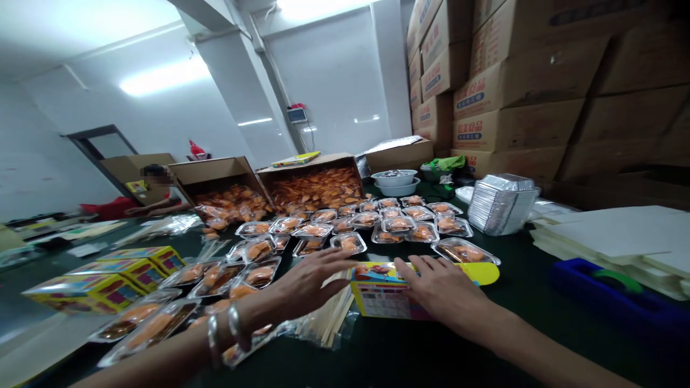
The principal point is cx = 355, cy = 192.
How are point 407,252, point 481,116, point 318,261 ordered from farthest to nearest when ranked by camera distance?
point 481,116 → point 407,252 → point 318,261

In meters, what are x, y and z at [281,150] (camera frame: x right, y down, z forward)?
(-0.877, -0.668, 2.009)

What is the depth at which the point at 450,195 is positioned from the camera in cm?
85.7

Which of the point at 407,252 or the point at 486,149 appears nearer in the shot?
the point at 407,252

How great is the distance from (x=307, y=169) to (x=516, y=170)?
119.3 centimetres

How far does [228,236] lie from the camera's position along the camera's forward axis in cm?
85.8

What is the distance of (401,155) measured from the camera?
177.3 centimetres

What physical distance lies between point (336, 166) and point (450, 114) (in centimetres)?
90.8

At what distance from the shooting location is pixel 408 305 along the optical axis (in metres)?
0.288

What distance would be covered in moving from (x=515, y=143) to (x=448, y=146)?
0.499 m

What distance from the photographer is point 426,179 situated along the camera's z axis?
1.310m

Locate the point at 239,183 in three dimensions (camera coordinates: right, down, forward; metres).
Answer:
(-0.840, -0.090, 1.227)

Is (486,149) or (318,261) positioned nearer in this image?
(318,261)

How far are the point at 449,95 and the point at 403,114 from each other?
77.5 cm

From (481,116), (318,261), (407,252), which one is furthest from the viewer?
(481,116)

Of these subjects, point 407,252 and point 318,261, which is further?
point 407,252

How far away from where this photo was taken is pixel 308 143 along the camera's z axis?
215.2 centimetres

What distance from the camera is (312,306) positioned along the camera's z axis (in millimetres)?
206

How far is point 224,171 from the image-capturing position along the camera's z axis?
1.004m

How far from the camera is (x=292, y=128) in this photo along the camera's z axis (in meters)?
1.970

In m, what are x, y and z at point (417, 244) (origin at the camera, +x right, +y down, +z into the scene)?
(0.201, 0.223, 0.549)

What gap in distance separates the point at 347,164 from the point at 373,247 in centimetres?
79.4

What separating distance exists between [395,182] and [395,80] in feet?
5.155
